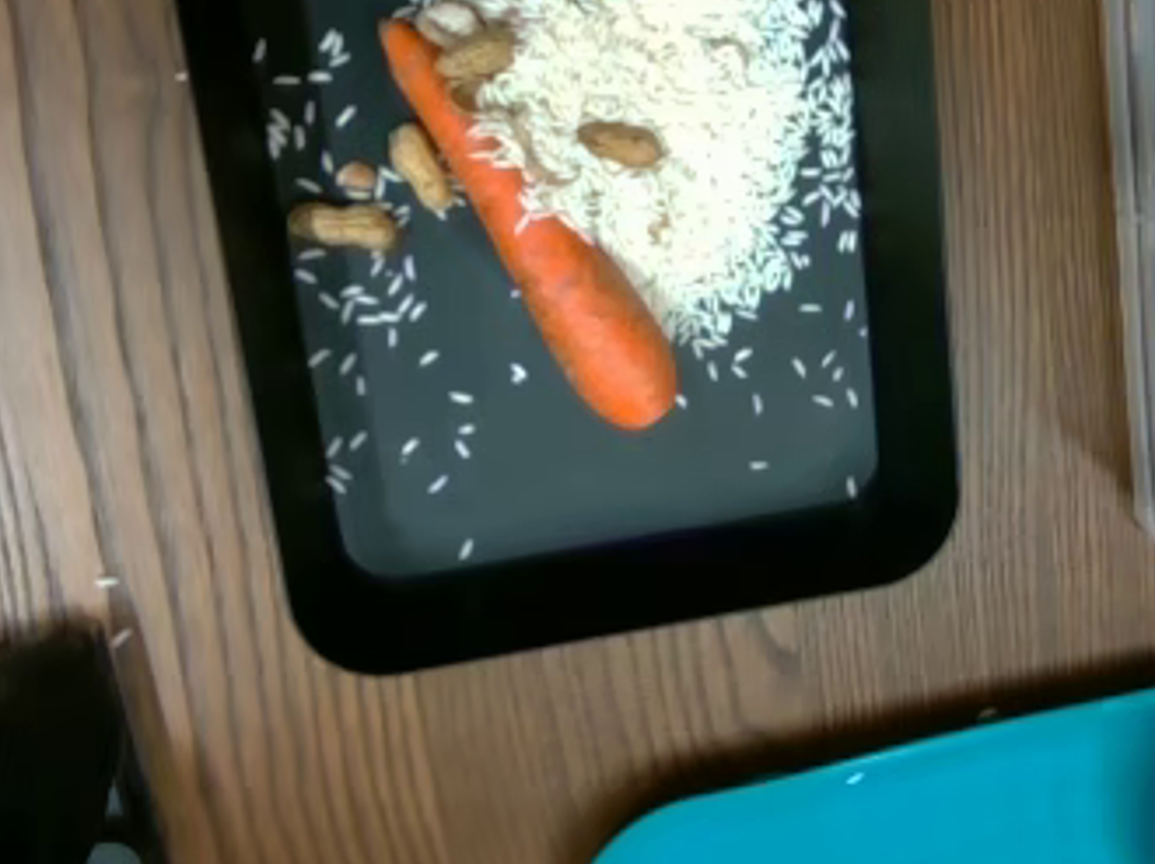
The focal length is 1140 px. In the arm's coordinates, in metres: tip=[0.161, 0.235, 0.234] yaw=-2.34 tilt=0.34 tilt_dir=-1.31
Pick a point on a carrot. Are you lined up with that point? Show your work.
Carrot: pixel (603, 337)
Going straight down, the gripper lands at: (504, 284)
Error right in the picture ≈ 0.025 m
Error up in the picture ≈ -0.012 m
Picture right, in the arm's axes = (cos(yaw), sin(yaw)) = (cos(-2.34), sin(-2.34)) = (-0.696, -0.718)
Picture up, in the arm's axes = (-sin(yaw), cos(yaw)) = (0.718, -0.696)
Move = error right × picture right + error up × picture up = 0.025 × (-0.696, -0.718) + (-0.012) × (0.718, -0.696) = (-0.026, -0.010) m
Goal = tip + move = (0.161, 0.235) + (-0.026, -0.010) = (0.135, 0.225) m
Length of the move = √((-0.026)² + (-0.010)²) = 0.028 m
Lined up (within 0.02 m)? 0.028 ≥ 0.02, so no
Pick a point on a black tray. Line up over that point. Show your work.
Black tray: pixel (596, 529)
Going straight down, the gripper lands at: (504, 284)
Error right in the picture ≈ 0.027 m
Error up in the picture ≈ -0.077 m
Picture right, in the arm's axes = (cos(yaw), sin(yaw)) = (cos(-2.34), sin(-2.34)) = (-0.696, -0.718)
Picture up, in the arm's axes = (-sin(yaw), cos(yaw)) = (0.718, -0.696)
Move = error right × picture right + error up × picture up = 0.027 × (-0.696, -0.718) + (-0.077) × (0.718, -0.696) = (-0.074, 0.034) m
Goal = tip + move = (0.161, 0.235) + (-0.074, 0.034) = (0.087, 0.269) m
Length of the move = √((-0.074)² + 0.034²) = 0.081 m
Lined up to begin with (within 0.02 m)? 0.081 ≥ 0.02, so no
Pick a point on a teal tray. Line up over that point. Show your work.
Teal tray: pixel (992, 823)
Going straight down, the gripper lands at: (504, 284)
Error right in the picture ≈ 0.165 m
Error up in the picture ≈ -0.191 m
Picture right, in the arm's axes = (cos(yaw), sin(yaw)) = (cos(-2.34), sin(-2.34)) = (-0.696, -0.718)
Picture up, in the arm's axes = (-sin(yaw), cos(yaw)) = (0.718, -0.696)
Move = error right × picture right + error up × picture up = 0.165 × (-0.696, -0.718) + (-0.191) × (0.718, -0.696) = (-0.252, 0.014) m
Goal = tip + move = (0.161, 0.235) + (-0.252, 0.014) = (-0.091, 0.249) m
Length of the move = √((-0.252)² + 0.014²) = 0.252 m
Lined up to begin with (within 0.02 m)? 0.252 ≥ 0.02, so no
